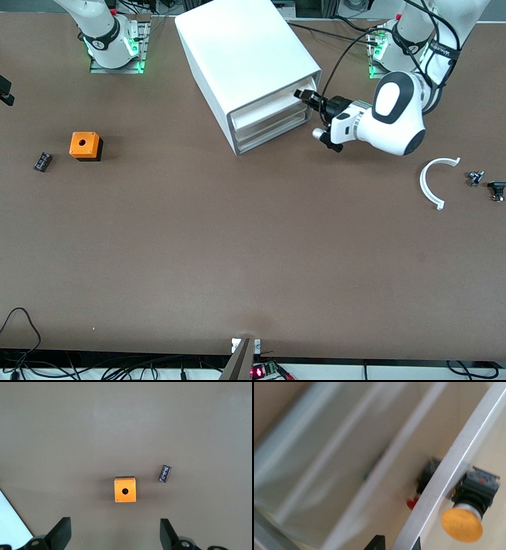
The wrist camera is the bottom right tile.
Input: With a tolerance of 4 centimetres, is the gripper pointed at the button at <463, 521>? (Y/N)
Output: N
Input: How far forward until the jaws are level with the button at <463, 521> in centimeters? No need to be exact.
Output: 2 centimetres
